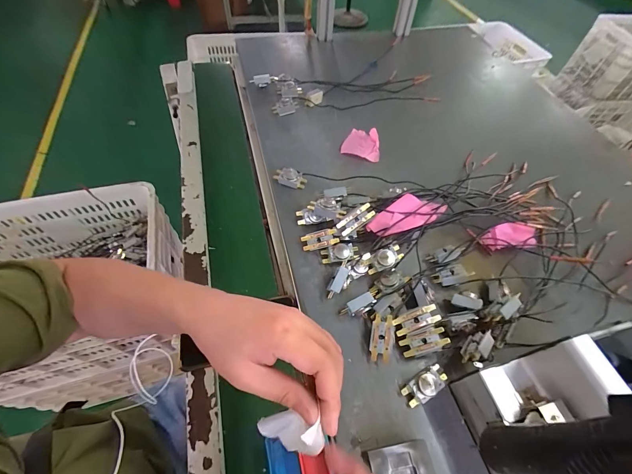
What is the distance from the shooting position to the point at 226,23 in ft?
6.056

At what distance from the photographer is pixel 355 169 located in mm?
601

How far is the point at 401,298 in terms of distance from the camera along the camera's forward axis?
41.6cm

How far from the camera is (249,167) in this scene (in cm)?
61.2

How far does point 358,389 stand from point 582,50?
7.575 ft

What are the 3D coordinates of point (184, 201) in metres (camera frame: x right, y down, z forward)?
(-0.242, -0.066, 0.554)

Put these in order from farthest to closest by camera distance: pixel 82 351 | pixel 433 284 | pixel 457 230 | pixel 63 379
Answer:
pixel 63 379 > pixel 82 351 > pixel 457 230 > pixel 433 284

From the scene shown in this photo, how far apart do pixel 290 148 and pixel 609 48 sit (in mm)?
2055

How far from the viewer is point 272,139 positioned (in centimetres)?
62.8

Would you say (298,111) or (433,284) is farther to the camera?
(298,111)

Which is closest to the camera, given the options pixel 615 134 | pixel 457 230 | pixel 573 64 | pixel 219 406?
pixel 219 406

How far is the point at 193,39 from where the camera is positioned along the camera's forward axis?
3.469 feet

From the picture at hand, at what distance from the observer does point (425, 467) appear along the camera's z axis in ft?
1.006

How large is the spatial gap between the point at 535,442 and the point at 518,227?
365 mm

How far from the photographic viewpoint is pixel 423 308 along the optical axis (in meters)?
0.391

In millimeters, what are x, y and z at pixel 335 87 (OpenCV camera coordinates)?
(50, -371, 738)

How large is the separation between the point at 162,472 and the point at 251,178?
1.583 feet

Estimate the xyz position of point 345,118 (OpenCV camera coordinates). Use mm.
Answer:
(68, -266, 671)

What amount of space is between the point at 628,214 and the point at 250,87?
2.698 feet

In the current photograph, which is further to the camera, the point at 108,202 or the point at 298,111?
the point at 108,202

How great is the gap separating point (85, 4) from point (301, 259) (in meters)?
2.298

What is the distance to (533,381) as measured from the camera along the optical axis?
0.303 metres

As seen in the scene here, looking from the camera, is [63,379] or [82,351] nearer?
[82,351]
